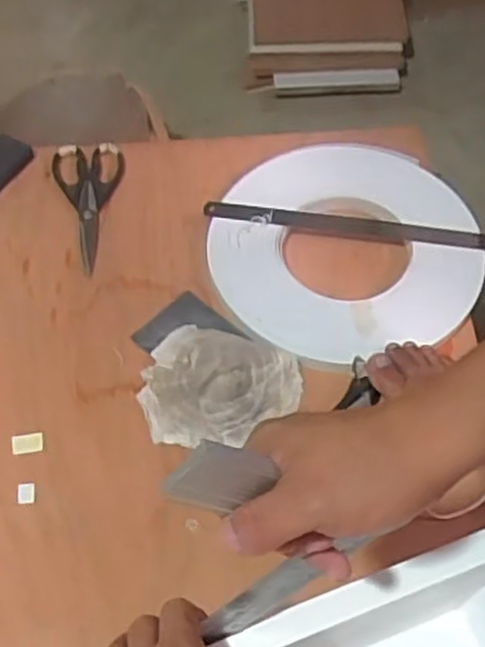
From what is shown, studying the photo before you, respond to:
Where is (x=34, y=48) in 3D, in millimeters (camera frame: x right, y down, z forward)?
(-547, -707, 2009)

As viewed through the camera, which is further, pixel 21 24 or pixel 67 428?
pixel 21 24

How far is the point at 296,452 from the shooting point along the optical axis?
13.28 inches

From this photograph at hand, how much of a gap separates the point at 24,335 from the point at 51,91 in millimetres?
793

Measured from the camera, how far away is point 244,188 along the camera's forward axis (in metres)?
0.999

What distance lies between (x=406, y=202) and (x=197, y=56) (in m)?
1.091

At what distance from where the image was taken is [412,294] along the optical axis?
35.07 inches

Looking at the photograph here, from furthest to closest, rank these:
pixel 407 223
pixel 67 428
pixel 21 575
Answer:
1. pixel 407 223
2. pixel 67 428
3. pixel 21 575

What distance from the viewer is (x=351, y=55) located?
6.172 ft

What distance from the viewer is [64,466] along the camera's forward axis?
0.791m

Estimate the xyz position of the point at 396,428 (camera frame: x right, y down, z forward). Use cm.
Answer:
(7.0, 4.8, 32.9)

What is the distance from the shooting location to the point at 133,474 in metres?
0.780

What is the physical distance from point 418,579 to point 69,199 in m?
0.726

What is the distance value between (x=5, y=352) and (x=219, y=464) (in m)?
0.622

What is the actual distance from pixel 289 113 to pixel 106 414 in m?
1.248

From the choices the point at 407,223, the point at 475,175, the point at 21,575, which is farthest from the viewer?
the point at 475,175

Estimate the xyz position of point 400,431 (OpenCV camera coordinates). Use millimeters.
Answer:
(71, 49, 328)

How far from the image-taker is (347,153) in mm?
1025

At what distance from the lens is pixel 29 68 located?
2.070 meters

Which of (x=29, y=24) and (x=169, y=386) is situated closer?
(x=169, y=386)

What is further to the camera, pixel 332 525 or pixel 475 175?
pixel 475 175

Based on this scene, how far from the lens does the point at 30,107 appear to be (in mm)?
1530

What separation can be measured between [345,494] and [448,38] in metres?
1.836
